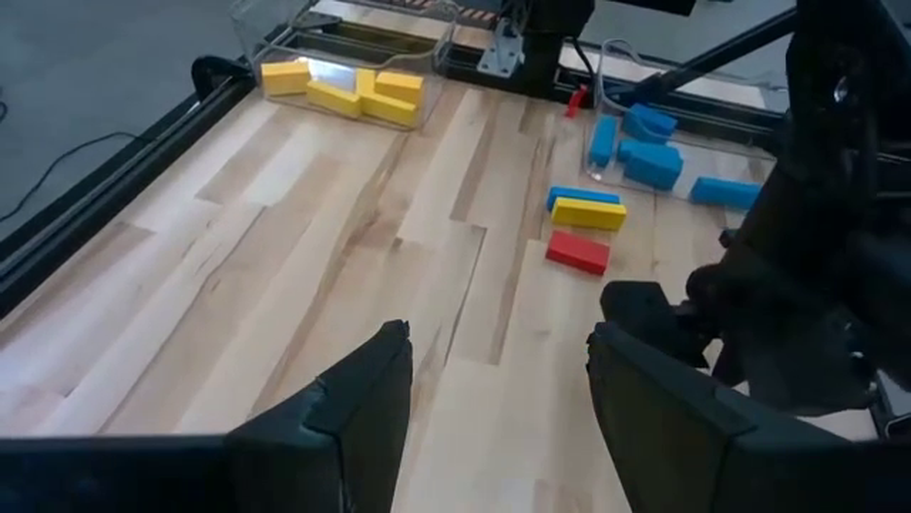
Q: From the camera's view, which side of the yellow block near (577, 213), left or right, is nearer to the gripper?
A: left
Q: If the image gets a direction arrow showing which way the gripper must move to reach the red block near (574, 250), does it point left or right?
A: right
